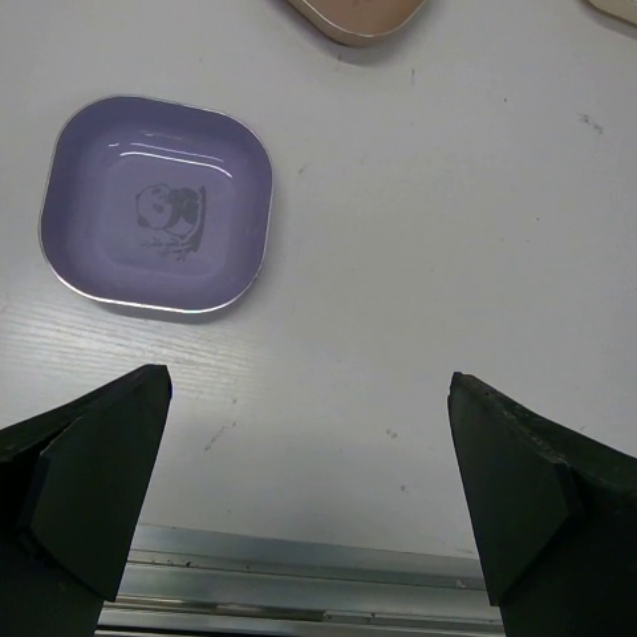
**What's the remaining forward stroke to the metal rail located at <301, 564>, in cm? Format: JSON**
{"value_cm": 1.9}

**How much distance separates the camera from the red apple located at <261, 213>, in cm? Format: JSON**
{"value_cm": null}

